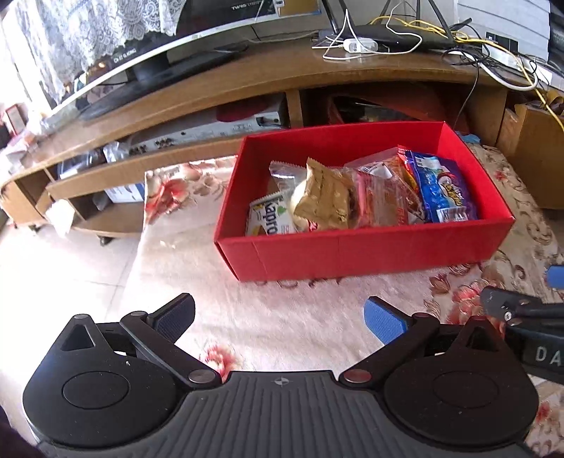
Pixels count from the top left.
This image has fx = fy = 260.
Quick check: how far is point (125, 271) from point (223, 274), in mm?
546 millimetres
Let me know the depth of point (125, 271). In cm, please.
65.6 centimetres
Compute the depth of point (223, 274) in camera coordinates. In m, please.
0.274 metres
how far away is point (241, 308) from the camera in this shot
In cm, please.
24.5 centimetres
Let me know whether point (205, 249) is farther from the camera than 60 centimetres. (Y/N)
N
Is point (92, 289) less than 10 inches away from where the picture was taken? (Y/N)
N
